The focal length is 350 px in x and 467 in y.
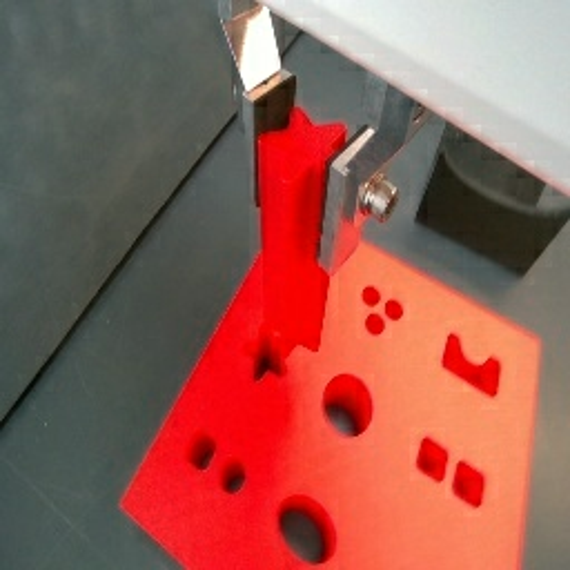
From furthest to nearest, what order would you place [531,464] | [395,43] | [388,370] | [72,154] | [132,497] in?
1. [72,154]
2. [531,464]
3. [388,370]
4. [132,497]
5. [395,43]

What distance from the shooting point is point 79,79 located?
0.319m

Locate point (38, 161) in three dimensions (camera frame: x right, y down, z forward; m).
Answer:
(-0.206, -0.081, 0.297)

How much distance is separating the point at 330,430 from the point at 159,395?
14.8 centimetres

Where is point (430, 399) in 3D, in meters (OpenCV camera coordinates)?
(0.109, 0.060, 0.248)

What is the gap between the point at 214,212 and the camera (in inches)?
15.02

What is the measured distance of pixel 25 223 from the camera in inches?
11.36

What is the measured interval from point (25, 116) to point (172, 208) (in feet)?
0.460

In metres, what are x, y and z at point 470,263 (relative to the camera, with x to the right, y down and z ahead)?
(0.202, -0.019, 0.363)

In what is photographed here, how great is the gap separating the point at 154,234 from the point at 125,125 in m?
0.086

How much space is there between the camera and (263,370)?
0.971 ft

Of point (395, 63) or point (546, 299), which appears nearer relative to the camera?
point (395, 63)

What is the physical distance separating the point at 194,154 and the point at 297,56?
0.223m

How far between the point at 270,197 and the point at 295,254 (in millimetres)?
21

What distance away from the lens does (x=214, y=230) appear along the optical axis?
14.60 inches

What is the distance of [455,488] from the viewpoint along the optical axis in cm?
23.9

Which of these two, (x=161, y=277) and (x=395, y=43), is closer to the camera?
(x=395, y=43)

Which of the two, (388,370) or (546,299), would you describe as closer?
(388,370)

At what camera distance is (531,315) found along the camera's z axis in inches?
13.30

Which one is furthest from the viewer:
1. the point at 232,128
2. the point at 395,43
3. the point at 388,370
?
the point at 232,128

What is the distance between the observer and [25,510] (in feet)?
0.837

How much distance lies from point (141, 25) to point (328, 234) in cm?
34.2

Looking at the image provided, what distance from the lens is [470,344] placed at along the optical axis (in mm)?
268
